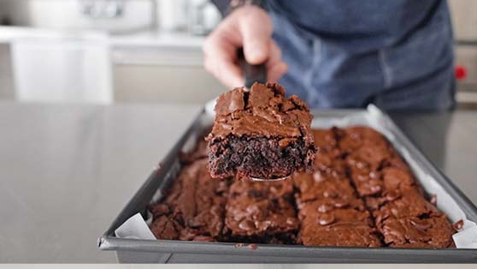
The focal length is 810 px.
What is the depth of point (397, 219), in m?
0.492
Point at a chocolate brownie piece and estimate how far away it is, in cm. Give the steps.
Position in the image: (260, 134)
Edge pixels: (207, 139), (309, 129)
Size in the image = sqrt((309 - 207)^2 + (139 - 129)^2) = 102 px
Physical size: about 5.8 cm
Distance from the camera = focal length * physical size / size in the image = 810 * 5.8 / 102 = 46.1 cm
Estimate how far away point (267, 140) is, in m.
0.449
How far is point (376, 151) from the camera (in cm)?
59.9
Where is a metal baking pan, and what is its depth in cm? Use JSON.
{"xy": [285, 253], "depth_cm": 42.3}
